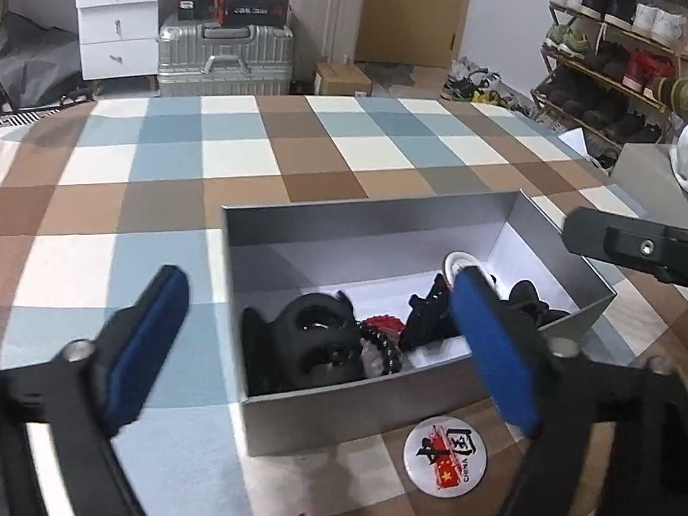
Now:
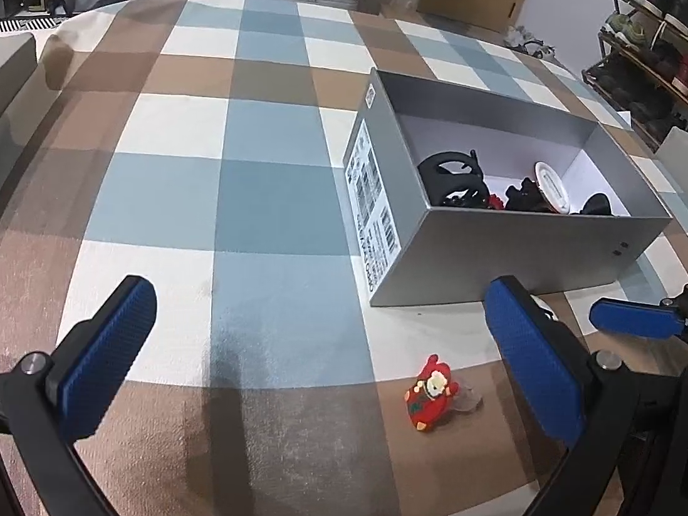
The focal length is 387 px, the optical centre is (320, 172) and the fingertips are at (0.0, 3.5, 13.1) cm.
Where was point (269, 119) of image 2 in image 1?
[153, 253]
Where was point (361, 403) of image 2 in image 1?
out of view
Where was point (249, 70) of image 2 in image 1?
[140, 194]
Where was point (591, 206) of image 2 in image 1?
[515, 298]
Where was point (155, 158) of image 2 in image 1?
[46, 311]
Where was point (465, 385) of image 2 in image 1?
out of view
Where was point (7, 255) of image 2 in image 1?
out of view
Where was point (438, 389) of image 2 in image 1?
out of view
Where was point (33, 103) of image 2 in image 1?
out of view
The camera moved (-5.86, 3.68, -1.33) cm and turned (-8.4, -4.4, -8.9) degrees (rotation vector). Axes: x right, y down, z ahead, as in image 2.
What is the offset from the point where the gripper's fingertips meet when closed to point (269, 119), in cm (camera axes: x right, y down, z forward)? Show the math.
Match in image 1: (153, 253)
Lens distortion: too large to triangulate
Estimated depth ≈ 25.0 cm
Right of the camera = (x − centre x) × depth / focal length = (269 − 320) × 25.0 / 387 = -3.3 cm
Down from the camera = (y − centre y) × depth / focal length = (119 − 172) × 25.0 / 387 = -3.4 cm
From the fingertips = (right, down, depth) − fingertips = (-3.3, -3.4, 25.0) − (0.0, 3.5, 13.1) = (-3.3, -6.9, 11.9) cm
If I closed now, would that point be between the fingertips? no
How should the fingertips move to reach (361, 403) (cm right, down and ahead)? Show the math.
Match in image 1: out of view, so can't triangulate
Estimated depth ≈ 12.8 cm
Right of the camera ≈ 1.5 cm
Down from the camera ≈ 8.8 cm
From the fingertips = (right, down, depth) − fingertips = (1.5, 8.8, 12.8) − (0.0, 3.5, 13.1) = (1.5, 5.3, -0.3) cm
If I closed now, would that point be between the fingertips? no
